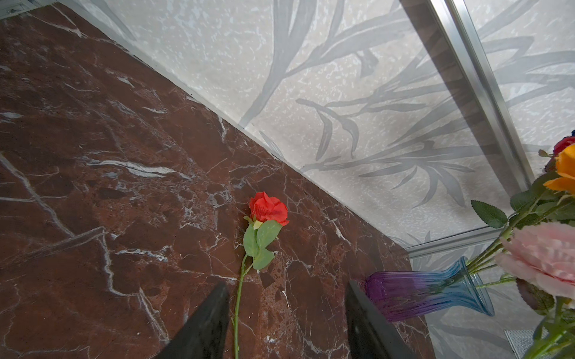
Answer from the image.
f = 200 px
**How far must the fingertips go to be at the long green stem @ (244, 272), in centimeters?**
Close to 24.9cm.

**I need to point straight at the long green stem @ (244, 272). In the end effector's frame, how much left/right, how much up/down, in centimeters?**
Move the gripper 6.3cm to the left and 17.8cm down.

